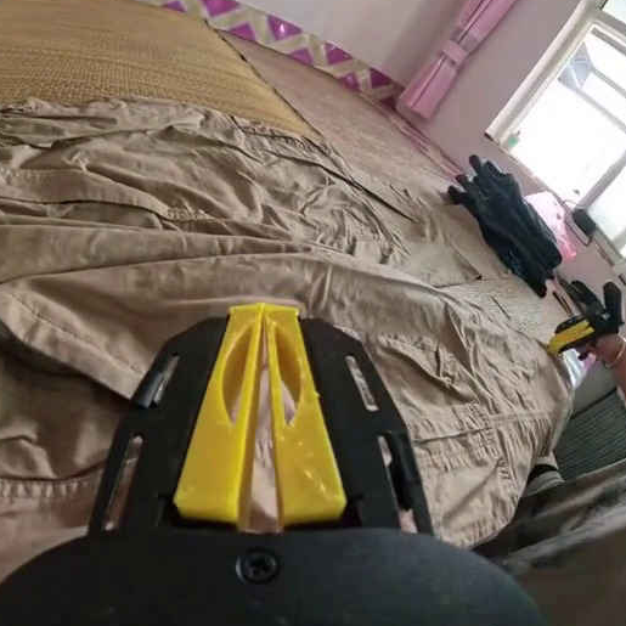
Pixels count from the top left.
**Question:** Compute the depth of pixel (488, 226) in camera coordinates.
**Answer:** I'd say 1011 millimeters.

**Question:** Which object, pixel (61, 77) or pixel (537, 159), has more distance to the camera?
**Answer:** The more distant is pixel (537, 159).

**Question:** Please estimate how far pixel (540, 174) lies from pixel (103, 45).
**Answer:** Just about 2458 millimeters.

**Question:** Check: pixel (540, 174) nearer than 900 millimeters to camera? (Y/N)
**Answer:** N

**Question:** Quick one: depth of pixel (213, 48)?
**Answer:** It's roughly 1015 millimeters from the lens.

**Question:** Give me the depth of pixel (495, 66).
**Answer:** Its depth is about 1861 millimeters.

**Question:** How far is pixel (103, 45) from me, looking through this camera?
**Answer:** Its depth is about 582 millimeters.

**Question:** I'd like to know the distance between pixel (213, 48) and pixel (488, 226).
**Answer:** The distance is about 1170 millimeters.

